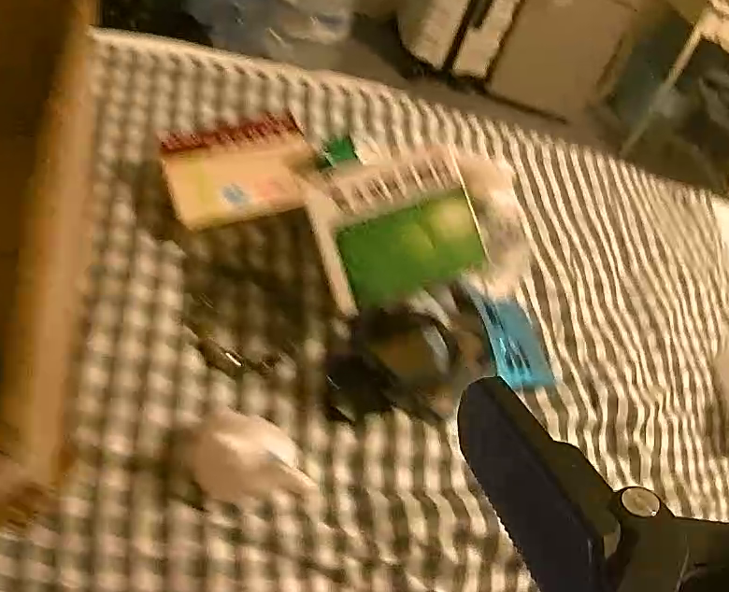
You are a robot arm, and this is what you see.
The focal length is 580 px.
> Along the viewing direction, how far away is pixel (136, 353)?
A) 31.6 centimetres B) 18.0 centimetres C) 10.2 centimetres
A
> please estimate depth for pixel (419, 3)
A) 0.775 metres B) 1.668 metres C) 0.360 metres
B
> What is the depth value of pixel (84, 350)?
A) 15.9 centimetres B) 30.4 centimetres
B
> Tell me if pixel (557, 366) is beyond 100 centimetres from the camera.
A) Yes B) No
B
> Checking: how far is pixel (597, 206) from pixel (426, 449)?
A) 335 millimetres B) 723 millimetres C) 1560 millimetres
A
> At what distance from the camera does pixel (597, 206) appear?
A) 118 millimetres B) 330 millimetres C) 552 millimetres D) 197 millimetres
C
